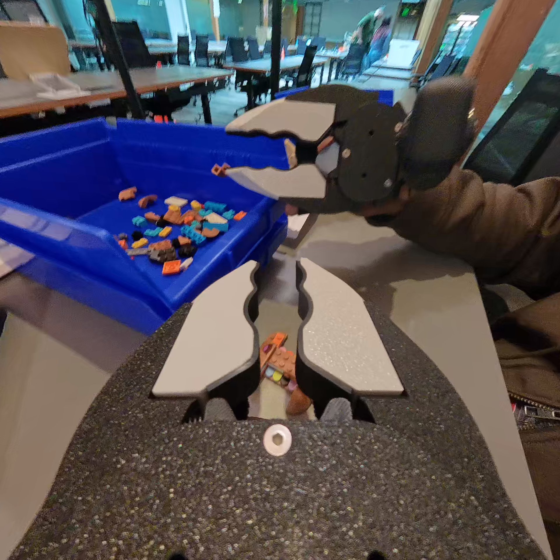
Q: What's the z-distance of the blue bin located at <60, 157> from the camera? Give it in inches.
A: 11.6 inches
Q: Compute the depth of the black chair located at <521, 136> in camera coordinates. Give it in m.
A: 1.061 meters
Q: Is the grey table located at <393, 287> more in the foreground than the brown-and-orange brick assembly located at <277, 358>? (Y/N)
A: N
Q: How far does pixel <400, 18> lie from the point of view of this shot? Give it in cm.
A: 483.4 centimeters
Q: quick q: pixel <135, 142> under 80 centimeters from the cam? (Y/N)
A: Y
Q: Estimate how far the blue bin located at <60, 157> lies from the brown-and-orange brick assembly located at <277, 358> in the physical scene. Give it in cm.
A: 36.3 centimeters
